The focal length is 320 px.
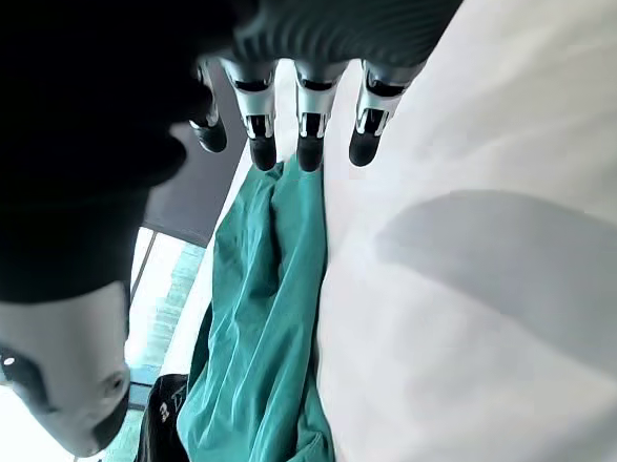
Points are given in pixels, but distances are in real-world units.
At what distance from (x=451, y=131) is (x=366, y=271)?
0.099 m

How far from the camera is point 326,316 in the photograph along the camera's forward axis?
9.40 inches

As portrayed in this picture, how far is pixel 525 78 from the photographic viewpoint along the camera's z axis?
159mm

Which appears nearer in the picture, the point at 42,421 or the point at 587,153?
the point at 42,421

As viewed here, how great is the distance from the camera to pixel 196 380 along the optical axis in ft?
1.438

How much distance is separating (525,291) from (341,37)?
4.60 inches

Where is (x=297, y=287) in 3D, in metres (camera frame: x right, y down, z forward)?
(-0.009, 0.046, 0.259)

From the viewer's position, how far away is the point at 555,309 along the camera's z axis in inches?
4.69

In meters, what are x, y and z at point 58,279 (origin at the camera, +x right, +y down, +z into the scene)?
(-0.043, 0.008, 0.052)

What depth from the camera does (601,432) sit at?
98 millimetres

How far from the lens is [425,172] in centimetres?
19.9

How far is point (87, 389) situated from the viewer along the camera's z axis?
70mm

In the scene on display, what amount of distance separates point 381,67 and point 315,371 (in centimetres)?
20.4

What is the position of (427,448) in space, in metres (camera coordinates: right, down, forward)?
(0.053, 0.097, 0.141)

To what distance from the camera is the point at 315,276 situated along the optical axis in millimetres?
261

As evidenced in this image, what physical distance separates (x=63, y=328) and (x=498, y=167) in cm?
17.5

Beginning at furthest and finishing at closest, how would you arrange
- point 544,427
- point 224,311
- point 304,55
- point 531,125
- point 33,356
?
point 224,311 > point 531,125 > point 544,427 > point 304,55 > point 33,356

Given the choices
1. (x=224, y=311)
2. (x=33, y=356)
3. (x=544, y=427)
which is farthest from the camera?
(x=224, y=311)

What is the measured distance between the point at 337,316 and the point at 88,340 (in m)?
0.181

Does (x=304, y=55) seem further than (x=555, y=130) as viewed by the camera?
No

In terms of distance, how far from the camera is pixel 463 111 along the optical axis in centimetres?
18.8

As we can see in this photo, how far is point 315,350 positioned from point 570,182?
0.180 metres

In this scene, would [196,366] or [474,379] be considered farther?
[196,366]
